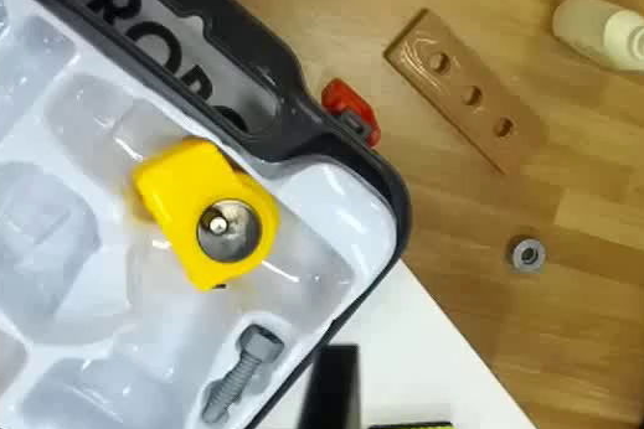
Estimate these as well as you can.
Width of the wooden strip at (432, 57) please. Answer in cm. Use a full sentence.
The span of the wooden strip at (432, 57) from edge to edge is 4.1 cm.
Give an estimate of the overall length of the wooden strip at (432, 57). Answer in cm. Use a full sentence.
The true length of the wooden strip at (432, 57), not its pixel size, is 11.8 cm.
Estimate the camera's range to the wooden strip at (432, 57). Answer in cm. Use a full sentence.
The distance between the lens and the wooden strip at (432, 57) is 57.1 cm.
